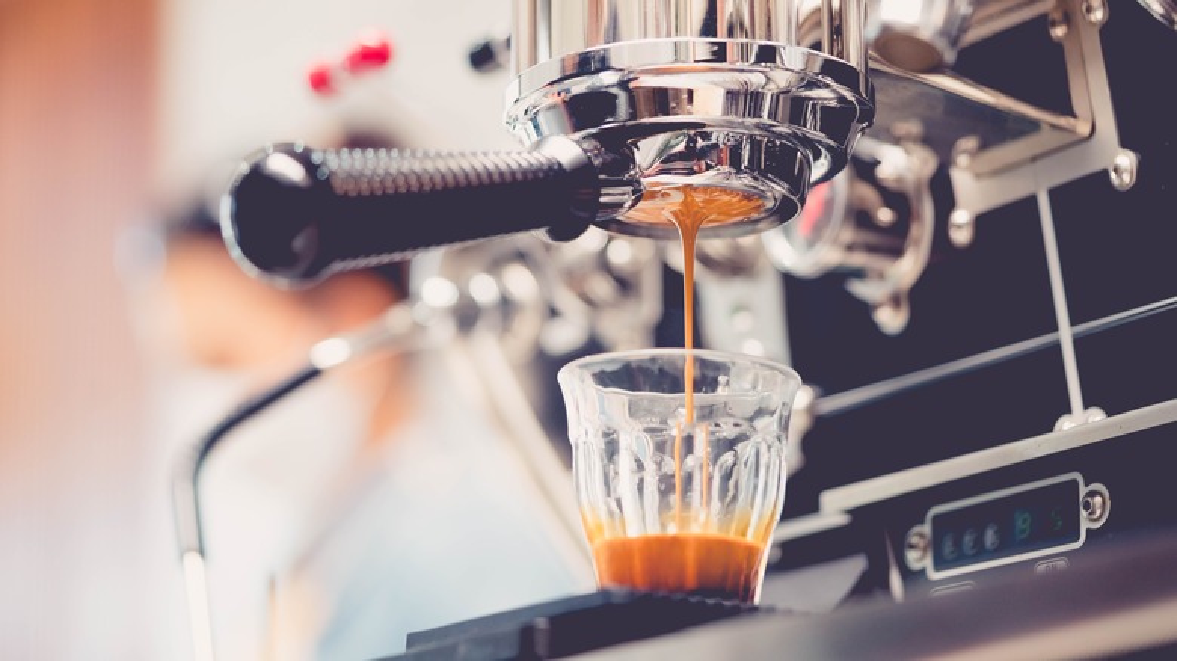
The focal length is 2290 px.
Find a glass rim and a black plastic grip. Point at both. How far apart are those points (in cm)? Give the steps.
Glass rim: at (676, 350), depth ≈ 65.9 cm
Black plastic grip: at (397, 204), depth ≈ 53.1 cm
Gap in the image plane ≈ 7.8 cm
Depth gap = 65.9 - 53.1 = 12.8 cm
Total distance = √(gap in the image plane² + depth gap²) = √(7.8² + 12.8²) = 15.0 cm
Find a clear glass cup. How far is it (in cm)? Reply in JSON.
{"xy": [679, 467], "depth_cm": 65.7}
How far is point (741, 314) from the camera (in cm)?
88.5
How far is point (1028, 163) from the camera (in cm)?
73.9
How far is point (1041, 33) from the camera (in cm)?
73.7
